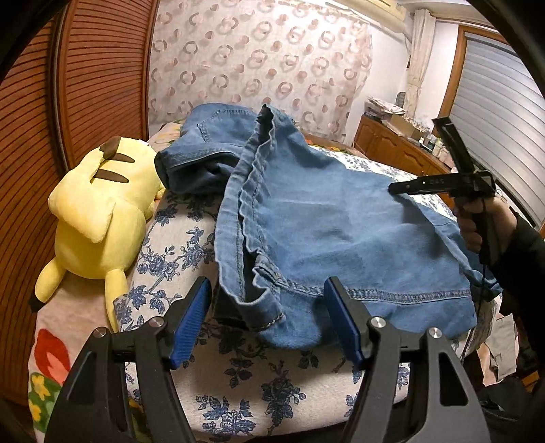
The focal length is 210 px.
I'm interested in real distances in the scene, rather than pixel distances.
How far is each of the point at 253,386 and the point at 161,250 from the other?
0.137m

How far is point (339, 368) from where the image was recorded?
0.128m

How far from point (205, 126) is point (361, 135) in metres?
2.198

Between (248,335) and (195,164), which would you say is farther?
(195,164)

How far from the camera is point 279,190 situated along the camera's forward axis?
184mm

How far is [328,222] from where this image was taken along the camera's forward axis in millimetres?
178

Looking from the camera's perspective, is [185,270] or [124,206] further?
[124,206]

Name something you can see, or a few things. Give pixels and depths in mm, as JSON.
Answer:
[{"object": "yellow plush toy", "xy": [99, 211], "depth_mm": 283}, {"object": "wooden dresser", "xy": [402, 150], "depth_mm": 1462}]

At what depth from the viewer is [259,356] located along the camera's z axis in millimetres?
128

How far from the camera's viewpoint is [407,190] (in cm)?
25.8

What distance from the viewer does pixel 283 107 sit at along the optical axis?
180.7 cm

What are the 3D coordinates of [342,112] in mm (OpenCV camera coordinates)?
(781, -1216, 1853)

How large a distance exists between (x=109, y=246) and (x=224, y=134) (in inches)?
11.36

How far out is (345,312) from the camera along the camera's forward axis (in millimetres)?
81

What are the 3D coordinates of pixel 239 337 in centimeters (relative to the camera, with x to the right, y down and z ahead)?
(-1.9, 7.7, 13.6)

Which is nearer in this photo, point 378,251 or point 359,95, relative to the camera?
point 378,251

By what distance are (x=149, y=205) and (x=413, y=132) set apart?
2.000 meters

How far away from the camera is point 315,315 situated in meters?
0.111
